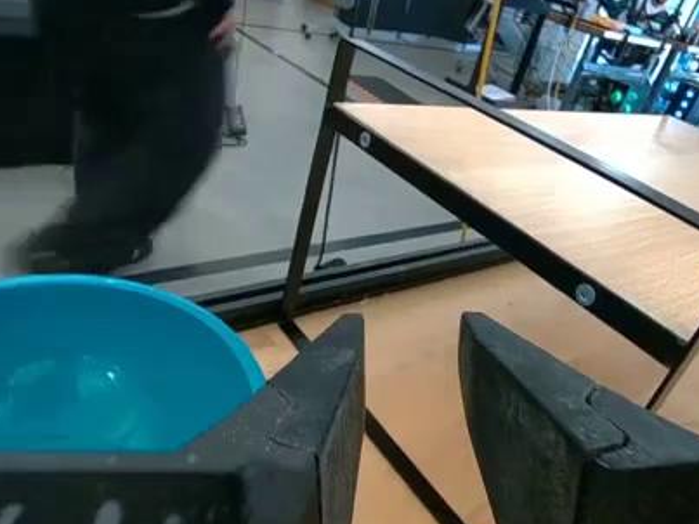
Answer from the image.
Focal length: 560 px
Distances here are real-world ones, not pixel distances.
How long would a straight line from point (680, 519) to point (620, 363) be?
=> Approximately 0.415 m.
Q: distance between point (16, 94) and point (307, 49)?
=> Approximately 2.276 m.
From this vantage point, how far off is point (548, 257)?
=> Approximately 0.202 m.
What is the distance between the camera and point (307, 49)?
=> Approximately 3.825 m.
